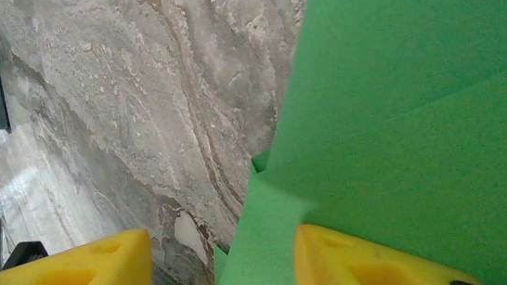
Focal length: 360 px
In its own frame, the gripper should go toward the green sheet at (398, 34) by 0.032 m to the right and 0.056 m up.
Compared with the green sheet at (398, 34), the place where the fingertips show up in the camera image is lower.
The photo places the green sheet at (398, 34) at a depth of 0.066 m.
